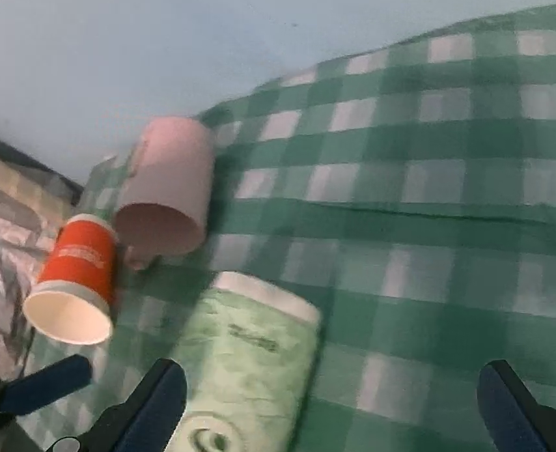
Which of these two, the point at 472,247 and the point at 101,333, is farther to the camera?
the point at 101,333

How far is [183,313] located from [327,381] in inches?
5.29

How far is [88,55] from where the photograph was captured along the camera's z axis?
0.373m

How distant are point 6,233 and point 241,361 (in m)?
0.638

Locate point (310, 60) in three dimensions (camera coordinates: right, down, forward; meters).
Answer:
(0.026, -0.148, 0.338)

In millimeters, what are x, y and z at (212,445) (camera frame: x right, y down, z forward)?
(-31, 94, 156)

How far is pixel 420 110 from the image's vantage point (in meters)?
0.246

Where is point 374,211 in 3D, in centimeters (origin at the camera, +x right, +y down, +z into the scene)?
(5.6, -0.9, 23.1)

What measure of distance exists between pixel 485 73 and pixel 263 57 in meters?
0.197

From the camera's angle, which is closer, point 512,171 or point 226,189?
point 512,171

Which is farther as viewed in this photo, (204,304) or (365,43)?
(365,43)

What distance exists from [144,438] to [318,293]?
0.156m

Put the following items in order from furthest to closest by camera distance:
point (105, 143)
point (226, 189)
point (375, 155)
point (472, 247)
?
point (105, 143) → point (226, 189) → point (375, 155) → point (472, 247)

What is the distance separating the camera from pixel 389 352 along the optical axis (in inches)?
7.32

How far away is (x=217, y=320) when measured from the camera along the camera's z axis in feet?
0.609

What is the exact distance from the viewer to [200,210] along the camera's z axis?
29.3 cm

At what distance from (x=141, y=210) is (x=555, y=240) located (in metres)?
0.282

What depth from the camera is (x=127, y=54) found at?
1.204ft

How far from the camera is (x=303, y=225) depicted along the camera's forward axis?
0.851 feet

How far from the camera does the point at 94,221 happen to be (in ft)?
1.249

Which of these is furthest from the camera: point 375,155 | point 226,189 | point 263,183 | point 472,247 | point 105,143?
point 105,143

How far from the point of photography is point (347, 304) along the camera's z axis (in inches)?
8.39

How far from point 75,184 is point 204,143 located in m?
0.487
